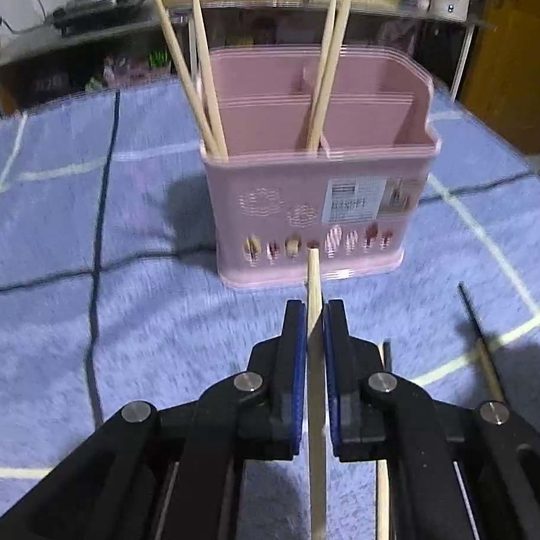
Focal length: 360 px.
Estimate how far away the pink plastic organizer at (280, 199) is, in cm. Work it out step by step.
Physical size: about 13.4 cm
Edges: (205, 170), (435, 155)
Size in the image = sqrt((435 - 205)^2 + (170 - 155)^2) = 230 px
Distance = focal length * physical size / size in the image = 360 * 13.4 / 230 = 21.0 cm
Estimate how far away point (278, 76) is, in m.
0.250
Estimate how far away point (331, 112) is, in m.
0.228
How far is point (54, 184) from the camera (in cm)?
31.1
